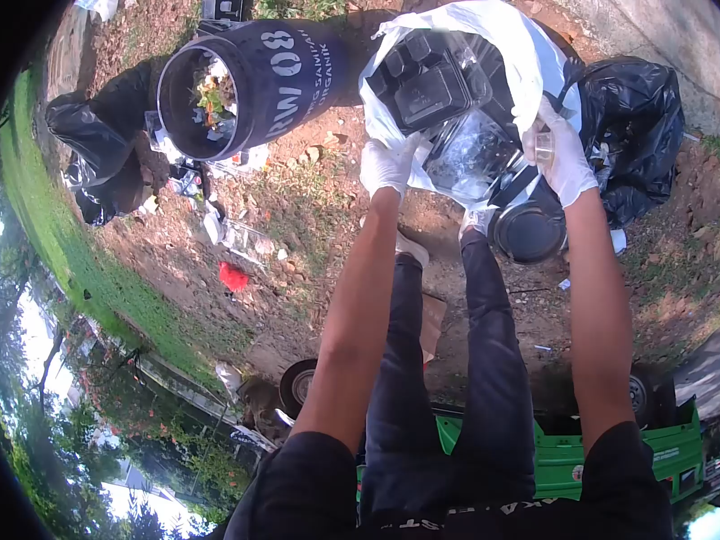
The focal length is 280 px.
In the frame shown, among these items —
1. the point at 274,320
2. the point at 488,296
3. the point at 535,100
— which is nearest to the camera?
the point at 535,100

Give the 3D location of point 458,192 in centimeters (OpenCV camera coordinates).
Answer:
(22.8, -18.5, 60.5)

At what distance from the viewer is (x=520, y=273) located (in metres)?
1.02

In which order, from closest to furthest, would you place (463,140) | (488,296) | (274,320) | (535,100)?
(535,100)
(463,140)
(488,296)
(274,320)

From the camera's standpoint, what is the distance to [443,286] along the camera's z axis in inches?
47.02

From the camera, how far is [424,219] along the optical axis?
1.00 m

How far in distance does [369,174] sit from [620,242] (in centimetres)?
101.8

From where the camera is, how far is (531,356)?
1.39m

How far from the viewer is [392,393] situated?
552 mm

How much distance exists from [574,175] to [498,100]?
0.22m

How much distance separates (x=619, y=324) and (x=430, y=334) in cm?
88.6

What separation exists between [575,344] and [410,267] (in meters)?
0.67

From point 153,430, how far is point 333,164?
28.806 ft

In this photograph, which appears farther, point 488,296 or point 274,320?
point 274,320

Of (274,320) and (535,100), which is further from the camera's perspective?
(274,320)

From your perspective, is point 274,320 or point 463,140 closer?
point 463,140

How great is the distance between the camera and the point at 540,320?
3.833 feet

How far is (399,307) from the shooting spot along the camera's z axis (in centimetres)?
76.7

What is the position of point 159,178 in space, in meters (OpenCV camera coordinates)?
(-1.279, -0.569, 1.325)

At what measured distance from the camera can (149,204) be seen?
152.8 cm

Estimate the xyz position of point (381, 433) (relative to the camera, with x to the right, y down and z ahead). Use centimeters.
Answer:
(3.6, 32.7, 48.2)

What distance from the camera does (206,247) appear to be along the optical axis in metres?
1.61

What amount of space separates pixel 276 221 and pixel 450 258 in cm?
78.1
